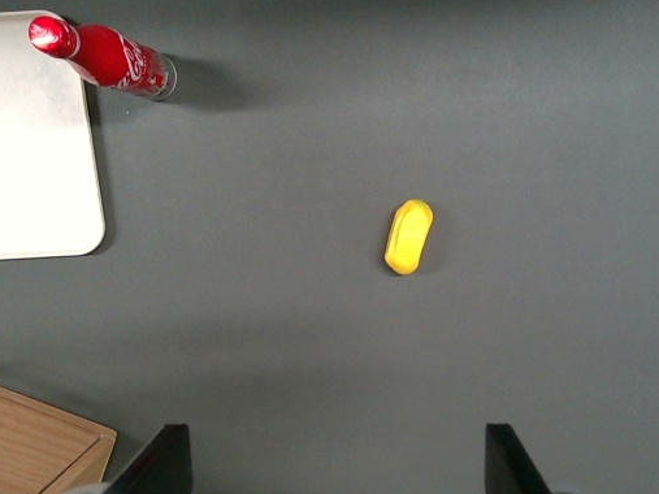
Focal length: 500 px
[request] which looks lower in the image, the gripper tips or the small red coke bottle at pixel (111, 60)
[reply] The gripper tips.
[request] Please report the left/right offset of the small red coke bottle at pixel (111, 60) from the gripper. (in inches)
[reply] Left: 8.3 in.
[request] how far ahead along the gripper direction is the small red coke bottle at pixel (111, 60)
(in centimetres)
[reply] About 29.9 cm.
